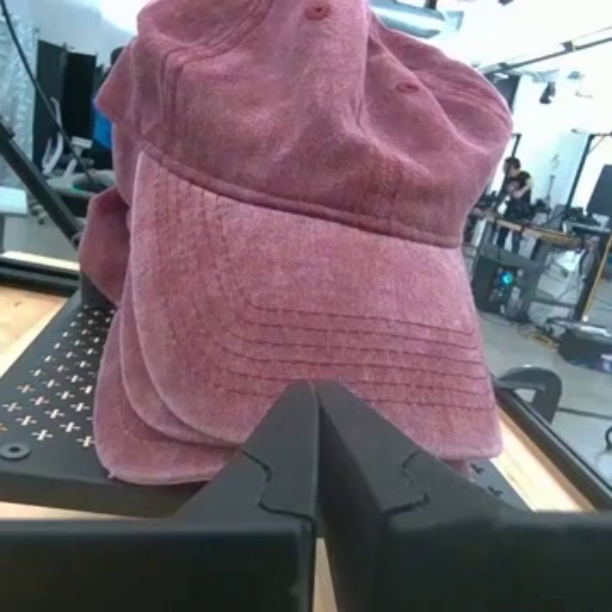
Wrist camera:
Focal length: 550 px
Question: Report fingertip-to-hat seen at x=313, y=136 range.
Answer: 11.3 cm

